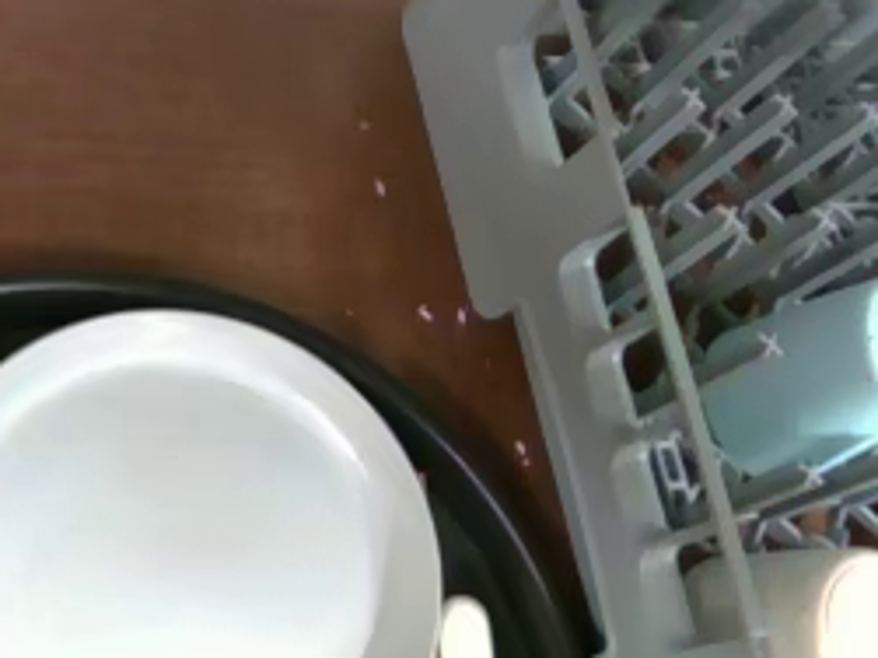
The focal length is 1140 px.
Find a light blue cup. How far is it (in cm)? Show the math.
Position in the image: (841, 365)
Endpoints: (799, 307), (864, 447)
Apparent size = sqrt((864 - 799)^2 + (447 - 307)^2) = 154 px
True size: about 6.3 cm
Depth = focal length * true size / apparent size = 1140 * 6.3 / 154 = 46.6 cm
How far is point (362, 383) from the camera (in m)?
0.441
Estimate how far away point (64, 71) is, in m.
0.449
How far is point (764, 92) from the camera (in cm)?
58.9
